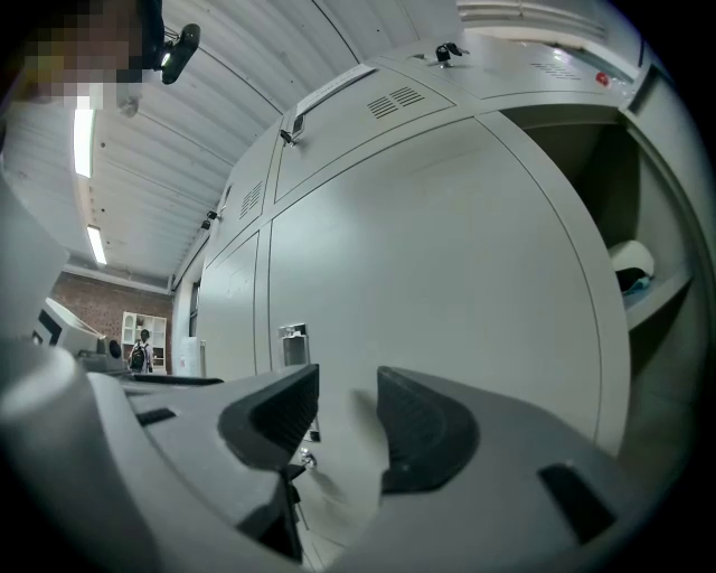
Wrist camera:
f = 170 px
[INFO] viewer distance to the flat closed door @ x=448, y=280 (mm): 92
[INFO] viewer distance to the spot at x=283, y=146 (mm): 268
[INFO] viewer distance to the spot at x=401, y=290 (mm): 106
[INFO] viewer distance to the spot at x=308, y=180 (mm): 187
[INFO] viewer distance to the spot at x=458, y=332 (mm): 83
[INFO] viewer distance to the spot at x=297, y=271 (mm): 159
